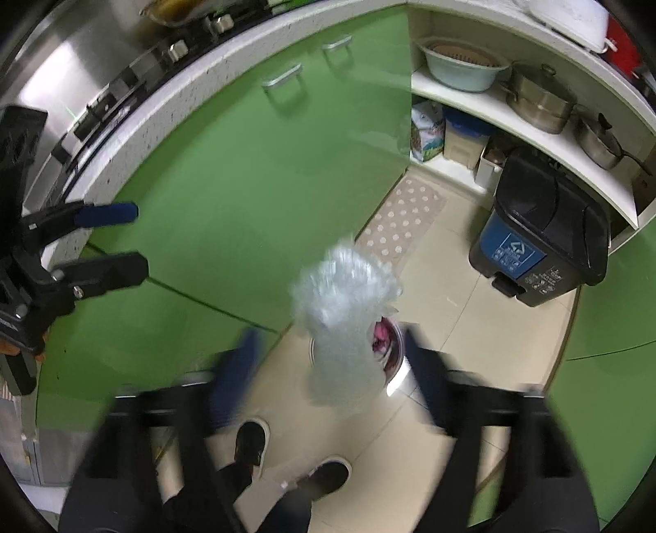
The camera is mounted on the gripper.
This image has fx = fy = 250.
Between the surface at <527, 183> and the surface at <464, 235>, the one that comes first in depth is the surface at <527, 183>.
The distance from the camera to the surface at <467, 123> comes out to 67.9 centimeters.
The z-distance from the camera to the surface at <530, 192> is 47.8 centimeters.
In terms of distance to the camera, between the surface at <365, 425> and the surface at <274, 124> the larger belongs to the surface at <365, 425>.
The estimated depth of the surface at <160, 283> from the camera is 32.0 centimeters.
